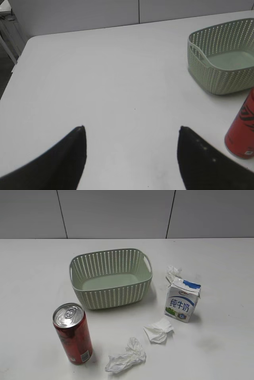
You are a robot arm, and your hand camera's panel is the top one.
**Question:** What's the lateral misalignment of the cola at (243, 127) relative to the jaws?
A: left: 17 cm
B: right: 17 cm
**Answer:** B

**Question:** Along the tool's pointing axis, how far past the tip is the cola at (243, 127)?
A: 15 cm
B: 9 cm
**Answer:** A

